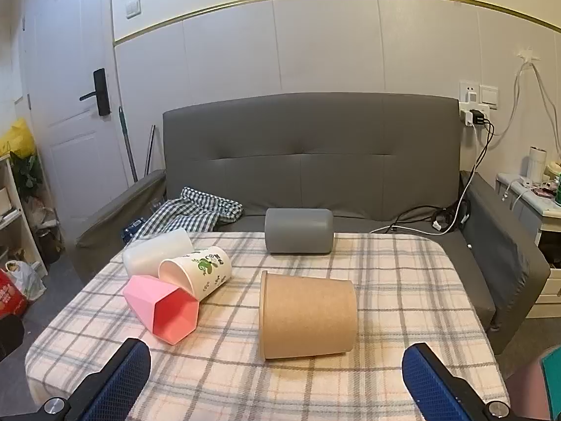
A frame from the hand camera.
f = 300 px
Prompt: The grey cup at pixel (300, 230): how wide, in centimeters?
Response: 7.2

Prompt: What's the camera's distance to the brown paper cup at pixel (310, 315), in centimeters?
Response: 26.5

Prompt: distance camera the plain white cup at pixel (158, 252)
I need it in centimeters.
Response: 40.6

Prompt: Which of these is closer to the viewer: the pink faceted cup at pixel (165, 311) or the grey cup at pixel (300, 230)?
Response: pink faceted cup

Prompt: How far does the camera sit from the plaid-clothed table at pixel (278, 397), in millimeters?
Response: 260

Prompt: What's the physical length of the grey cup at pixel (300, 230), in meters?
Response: 0.105

